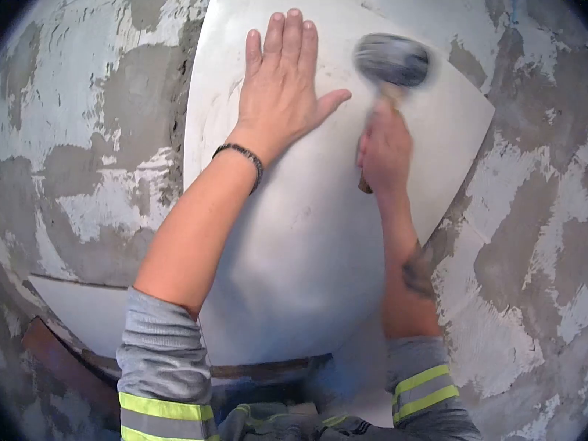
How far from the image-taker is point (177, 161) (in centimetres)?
29.4

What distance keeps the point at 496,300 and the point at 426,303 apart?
10.43 inches

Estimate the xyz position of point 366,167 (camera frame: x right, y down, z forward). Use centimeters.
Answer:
(9.7, -7.2, 29.2)

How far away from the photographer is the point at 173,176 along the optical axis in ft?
1.00

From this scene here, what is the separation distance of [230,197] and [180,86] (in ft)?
0.57

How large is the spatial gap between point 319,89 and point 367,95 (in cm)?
7.5

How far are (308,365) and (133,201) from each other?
109.3cm

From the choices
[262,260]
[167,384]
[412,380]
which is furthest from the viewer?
[262,260]

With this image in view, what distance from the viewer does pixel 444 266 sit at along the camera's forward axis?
1.637 feet

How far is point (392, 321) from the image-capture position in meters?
0.29

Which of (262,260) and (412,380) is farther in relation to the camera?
(262,260)

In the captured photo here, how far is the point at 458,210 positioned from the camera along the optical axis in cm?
47.2

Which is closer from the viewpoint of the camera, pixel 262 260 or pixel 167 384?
pixel 167 384

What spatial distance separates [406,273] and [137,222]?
449 mm

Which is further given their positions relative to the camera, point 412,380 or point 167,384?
point 412,380

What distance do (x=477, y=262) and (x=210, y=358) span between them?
977 millimetres

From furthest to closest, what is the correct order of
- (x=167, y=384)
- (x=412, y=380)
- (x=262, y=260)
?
(x=262, y=260) → (x=412, y=380) → (x=167, y=384)

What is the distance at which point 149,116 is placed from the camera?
24.0 cm

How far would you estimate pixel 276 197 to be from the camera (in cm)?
36.4

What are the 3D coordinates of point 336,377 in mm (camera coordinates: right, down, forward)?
(214, 798, 939)

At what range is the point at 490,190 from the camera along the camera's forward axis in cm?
37.8

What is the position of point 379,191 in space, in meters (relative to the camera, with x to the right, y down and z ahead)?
(0.114, -0.039, 0.288)

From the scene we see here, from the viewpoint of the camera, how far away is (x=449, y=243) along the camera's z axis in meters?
0.49
